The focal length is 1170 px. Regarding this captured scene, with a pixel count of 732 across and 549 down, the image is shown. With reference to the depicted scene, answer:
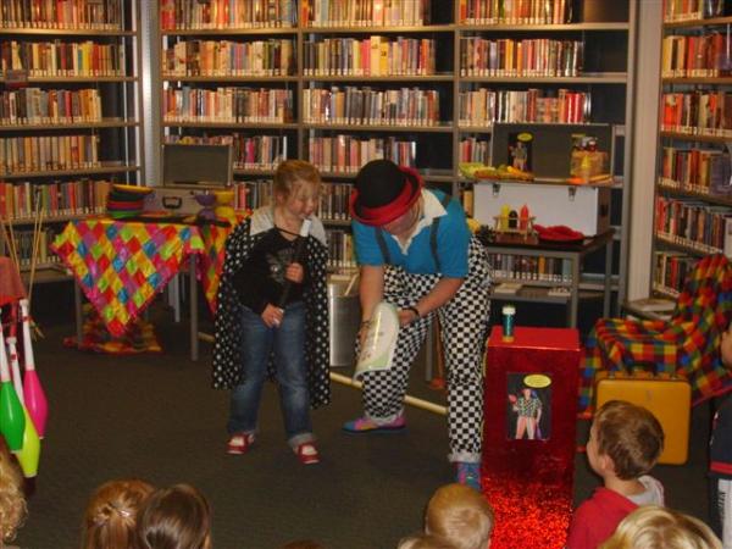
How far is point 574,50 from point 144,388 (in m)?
3.49

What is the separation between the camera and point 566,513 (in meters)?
4.01

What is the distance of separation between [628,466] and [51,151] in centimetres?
611

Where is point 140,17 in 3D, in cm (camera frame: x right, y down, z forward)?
(-165, -188, 856)

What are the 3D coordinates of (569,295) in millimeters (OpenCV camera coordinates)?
(1266, 133, 7293)

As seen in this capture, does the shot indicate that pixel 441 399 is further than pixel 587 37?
No

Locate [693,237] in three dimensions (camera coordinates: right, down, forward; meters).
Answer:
(1.91, -0.22, 6.84)

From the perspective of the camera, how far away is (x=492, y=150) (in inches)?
282

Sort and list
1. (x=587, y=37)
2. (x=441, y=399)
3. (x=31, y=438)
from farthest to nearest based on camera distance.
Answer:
(x=587, y=37), (x=441, y=399), (x=31, y=438)

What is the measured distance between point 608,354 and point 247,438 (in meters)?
1.69

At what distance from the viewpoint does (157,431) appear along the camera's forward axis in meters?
5.39

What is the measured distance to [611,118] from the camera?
763 cm

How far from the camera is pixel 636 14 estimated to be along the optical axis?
7.16 m

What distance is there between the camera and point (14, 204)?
27.1 feet

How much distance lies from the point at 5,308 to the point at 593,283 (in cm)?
385

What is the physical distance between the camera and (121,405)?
5.80m

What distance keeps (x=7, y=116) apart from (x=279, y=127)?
1897 mm

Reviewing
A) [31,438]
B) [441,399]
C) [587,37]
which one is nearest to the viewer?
[31,438]

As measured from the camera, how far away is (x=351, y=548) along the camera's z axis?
161 inches

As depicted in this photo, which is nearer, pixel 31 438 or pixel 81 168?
pixel 31 438

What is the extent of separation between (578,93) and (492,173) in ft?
3.66

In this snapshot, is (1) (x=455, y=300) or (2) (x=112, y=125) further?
(2) (x=112, y=125)

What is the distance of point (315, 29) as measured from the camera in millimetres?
8086
